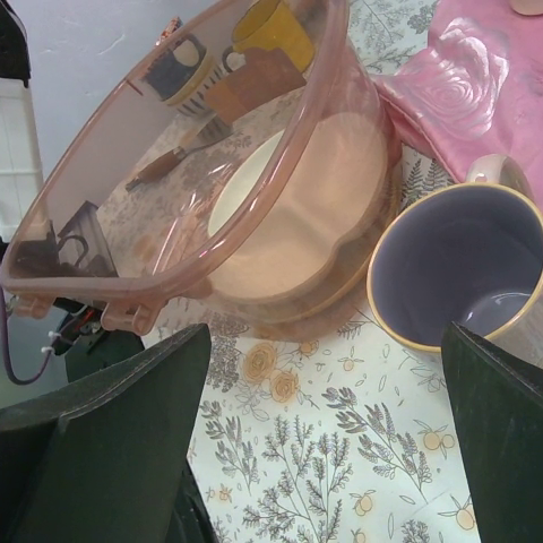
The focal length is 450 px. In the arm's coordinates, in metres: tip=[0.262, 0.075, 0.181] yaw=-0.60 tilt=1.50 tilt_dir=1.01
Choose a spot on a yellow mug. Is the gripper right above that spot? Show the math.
Yellow mug: pixel (268, 27)
Where the gripper would land: (479, 445)
Gap right in the picture ≈ -0.101 m
Gap up in the picture ≈ 0.404 m
Picture right, in the arm's axes = (cos(yaw), sin(yaw)) = (cos(-0.60), sin(-0.60)) = (0.825, -0.565)
Picture up, in the arm's axes = (-sin(yaw), cos(yaw)) = (0.565, 0.825)
Move = gap right × picture right + gap up × picture up = -0.101 × (0.825, -0.565) + 0.404 × (0.565, 0.825) = (0.145, 0.390) m
Goal = tip + move = (0.262, 0.075) + (0.145, 0.390) = (0.407, 0.465) m
Length of the move = √(0.145² + 0.390²) = 0.416 m
Lined up (within 0.02 m)? 0.416 ≥ 0.02, so no
